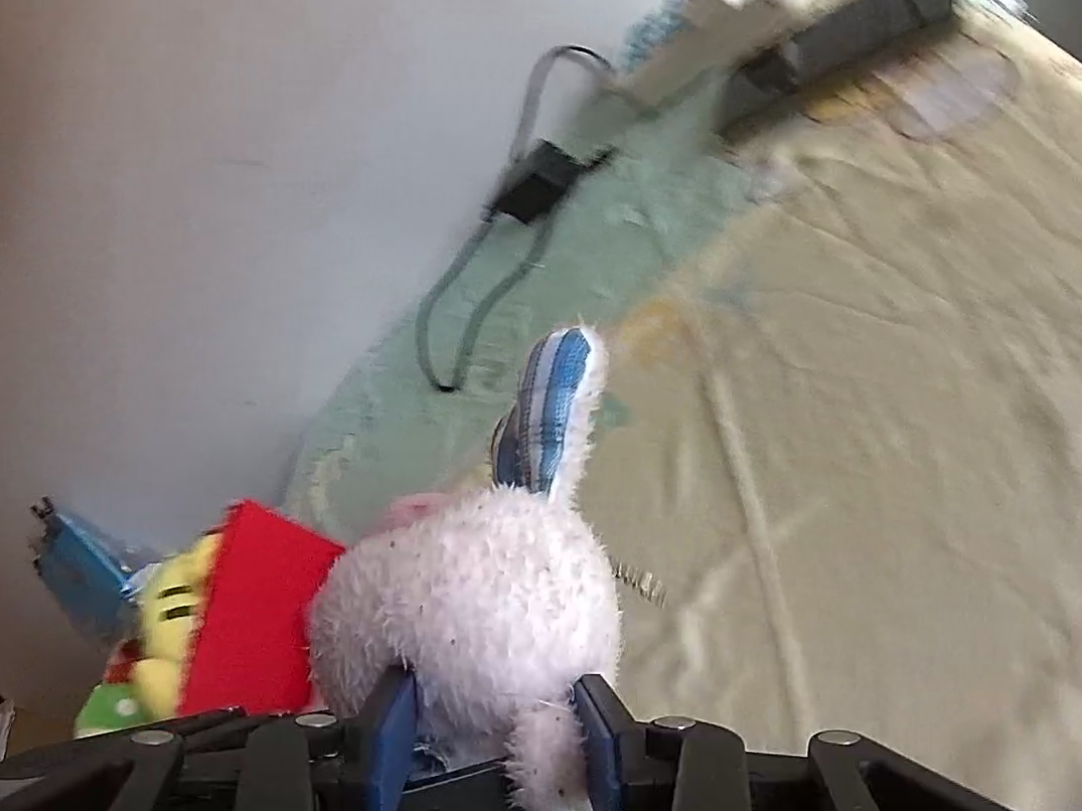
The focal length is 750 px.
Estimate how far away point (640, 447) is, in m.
0.336
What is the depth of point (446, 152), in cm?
62.7
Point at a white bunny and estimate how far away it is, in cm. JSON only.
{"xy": [488, 596], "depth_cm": 14.0}
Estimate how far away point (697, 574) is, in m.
0.272
